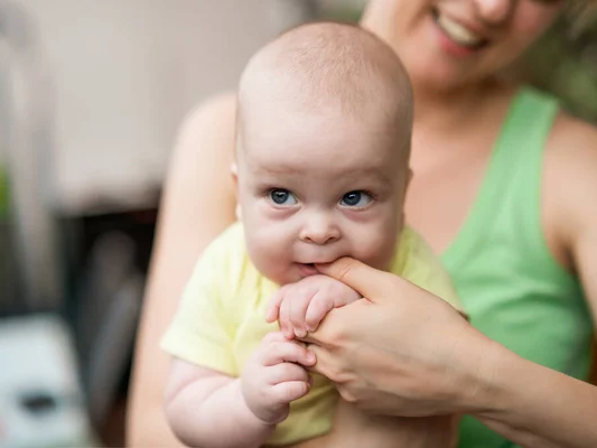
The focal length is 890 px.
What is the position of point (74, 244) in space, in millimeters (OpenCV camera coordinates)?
(-878, 81, 3476)

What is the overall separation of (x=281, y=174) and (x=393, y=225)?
113mm

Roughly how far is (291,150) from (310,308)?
14 cm

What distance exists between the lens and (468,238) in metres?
1.06

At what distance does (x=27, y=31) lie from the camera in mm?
3538

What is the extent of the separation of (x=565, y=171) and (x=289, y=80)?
46 cm

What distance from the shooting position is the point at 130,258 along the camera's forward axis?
2.75 m

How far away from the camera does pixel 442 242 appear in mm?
1067

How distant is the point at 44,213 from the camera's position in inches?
109

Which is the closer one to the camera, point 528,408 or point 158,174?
point 528,408

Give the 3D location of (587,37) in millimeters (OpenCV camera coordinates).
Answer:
(848, -548, 2593)

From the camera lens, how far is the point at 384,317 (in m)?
0.78

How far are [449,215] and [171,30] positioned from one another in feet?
9.96

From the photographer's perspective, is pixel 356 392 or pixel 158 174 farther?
pixel 158 174

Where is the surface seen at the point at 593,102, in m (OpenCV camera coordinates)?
(0.87, -0.36, 2.61)

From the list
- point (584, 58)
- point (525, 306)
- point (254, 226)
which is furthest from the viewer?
point (584, 58)

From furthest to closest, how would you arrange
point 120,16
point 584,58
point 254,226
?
1. point 120,16
2. point 584,58
3. point 254,226

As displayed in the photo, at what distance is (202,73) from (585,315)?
10.2 feet

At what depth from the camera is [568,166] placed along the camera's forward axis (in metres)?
1.06

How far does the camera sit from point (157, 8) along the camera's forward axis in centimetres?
389

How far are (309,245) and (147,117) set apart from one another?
333 cm

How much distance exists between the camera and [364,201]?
2.46ft

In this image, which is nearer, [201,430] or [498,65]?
[201,430]
